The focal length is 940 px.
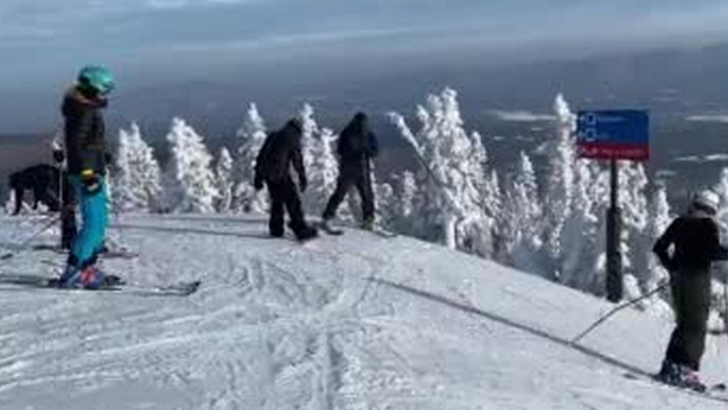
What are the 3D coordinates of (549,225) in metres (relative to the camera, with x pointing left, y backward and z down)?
(-9.69, -49.25, 1.06)

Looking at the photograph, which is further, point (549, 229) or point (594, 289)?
point (549, 229)

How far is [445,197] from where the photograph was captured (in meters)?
42.6

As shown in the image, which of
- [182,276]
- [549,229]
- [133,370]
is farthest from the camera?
[549,229]

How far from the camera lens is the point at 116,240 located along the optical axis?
15.3 m

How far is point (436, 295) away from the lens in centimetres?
1261

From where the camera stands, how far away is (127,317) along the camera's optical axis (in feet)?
31.7

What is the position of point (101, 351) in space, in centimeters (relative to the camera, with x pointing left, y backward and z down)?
(236, -840, 132)

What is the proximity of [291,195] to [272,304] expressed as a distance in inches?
159

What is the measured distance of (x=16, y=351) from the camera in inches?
327

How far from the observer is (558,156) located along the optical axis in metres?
48.4

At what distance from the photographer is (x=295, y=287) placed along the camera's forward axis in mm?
11849

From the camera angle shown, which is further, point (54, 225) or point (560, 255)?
point (560, 255)

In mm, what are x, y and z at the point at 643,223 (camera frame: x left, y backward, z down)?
(-11986, -40550, 781)

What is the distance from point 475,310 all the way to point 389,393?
15.2 feet

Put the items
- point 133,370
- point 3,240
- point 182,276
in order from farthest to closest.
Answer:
1. point 3,240
2. point 182,276
3. point 133,370

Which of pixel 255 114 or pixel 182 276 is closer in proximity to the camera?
pixel 182 276

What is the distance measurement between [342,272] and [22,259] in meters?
4.36

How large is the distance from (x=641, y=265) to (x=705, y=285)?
30068mm

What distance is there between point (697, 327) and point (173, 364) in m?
5.81

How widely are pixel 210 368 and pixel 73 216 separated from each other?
553 centimetres

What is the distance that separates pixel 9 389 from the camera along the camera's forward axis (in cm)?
725

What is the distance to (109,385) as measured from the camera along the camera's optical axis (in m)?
7.43
